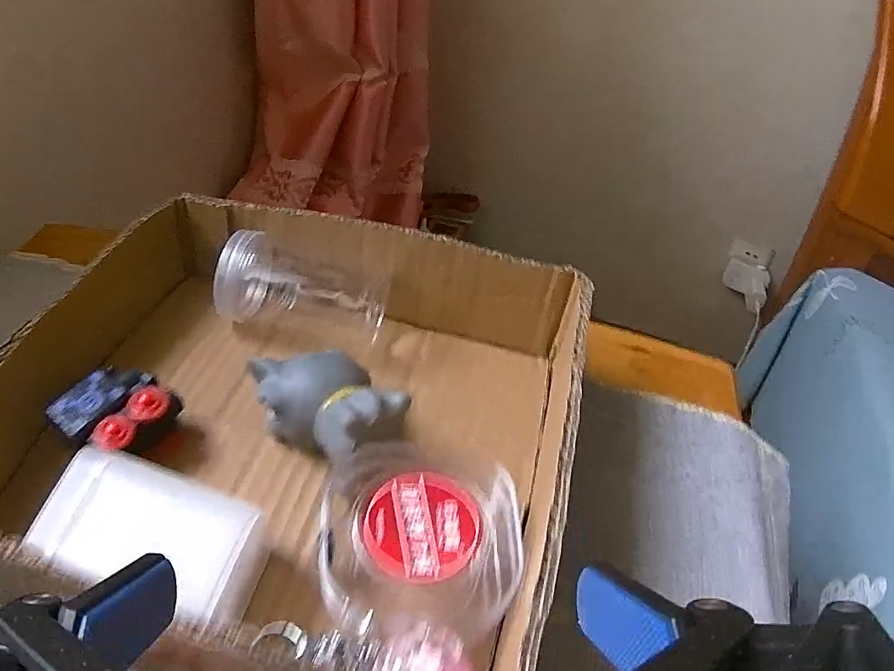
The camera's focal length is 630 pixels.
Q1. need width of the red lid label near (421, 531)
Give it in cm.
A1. 4

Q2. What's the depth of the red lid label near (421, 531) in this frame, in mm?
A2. 221

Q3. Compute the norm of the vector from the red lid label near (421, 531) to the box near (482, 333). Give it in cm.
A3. 17

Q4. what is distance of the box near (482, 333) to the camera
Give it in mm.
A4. 362

